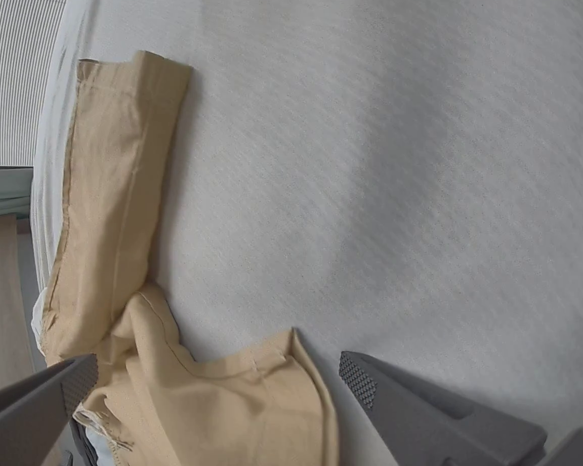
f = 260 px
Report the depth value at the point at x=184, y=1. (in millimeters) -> 105mm
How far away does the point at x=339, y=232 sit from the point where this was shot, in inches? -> 3.1in
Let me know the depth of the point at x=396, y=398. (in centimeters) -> 6.3cm
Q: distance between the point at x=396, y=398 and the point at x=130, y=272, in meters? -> 0.136m
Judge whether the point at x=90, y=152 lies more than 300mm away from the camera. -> no
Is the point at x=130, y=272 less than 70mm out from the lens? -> no
